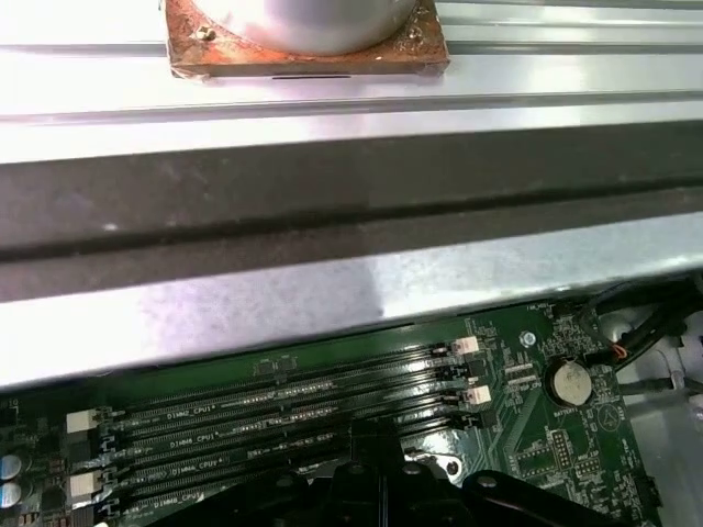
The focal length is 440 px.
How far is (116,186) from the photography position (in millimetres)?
37

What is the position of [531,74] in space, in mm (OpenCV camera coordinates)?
(116, -124, 277)

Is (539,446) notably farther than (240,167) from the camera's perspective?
Yes

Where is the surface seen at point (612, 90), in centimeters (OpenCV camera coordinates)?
(17.5, -11.8, 28.6)

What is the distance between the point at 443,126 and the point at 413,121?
18 mm

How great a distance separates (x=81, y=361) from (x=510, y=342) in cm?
19.9

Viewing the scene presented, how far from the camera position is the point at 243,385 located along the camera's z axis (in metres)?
0.175

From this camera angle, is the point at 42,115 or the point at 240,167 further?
the point at 42,115

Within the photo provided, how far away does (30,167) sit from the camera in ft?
0.118

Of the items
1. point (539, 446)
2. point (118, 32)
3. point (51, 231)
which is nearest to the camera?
point (51, 231)

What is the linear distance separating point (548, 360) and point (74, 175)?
0.215 m

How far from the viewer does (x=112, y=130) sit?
21.4 centimetres

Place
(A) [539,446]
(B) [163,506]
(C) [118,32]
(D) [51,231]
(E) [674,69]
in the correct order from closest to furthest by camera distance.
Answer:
(D) [51,231] < (B) [163,506] < (A) [539,446] < (C) [118,32] < (E) [674,69]

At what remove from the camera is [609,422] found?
0.207 meters

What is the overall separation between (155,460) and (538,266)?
0.165 meters

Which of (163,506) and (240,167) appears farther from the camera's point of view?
(163,506)

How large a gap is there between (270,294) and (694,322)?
0.915ft

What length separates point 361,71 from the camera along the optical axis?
24.9cm

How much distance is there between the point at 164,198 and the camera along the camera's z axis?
0.038 m

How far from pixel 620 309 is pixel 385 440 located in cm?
18.1

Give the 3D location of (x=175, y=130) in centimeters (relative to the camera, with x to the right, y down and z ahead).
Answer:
(-8.9, -7.0, 22.1)

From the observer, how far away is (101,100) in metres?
0.215

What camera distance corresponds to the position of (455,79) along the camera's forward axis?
264mm
